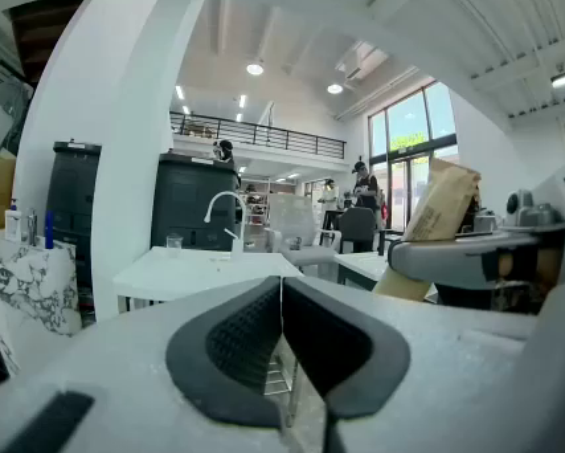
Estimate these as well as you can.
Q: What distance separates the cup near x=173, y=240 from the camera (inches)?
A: 37.1 in
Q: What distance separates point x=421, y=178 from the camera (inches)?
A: 197.9 in
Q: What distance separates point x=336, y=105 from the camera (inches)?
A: 253.5 in
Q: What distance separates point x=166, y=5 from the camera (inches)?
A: 23.1 in
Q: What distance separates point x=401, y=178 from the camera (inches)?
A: 223.0 in
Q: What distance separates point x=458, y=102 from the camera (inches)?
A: 126.7 in
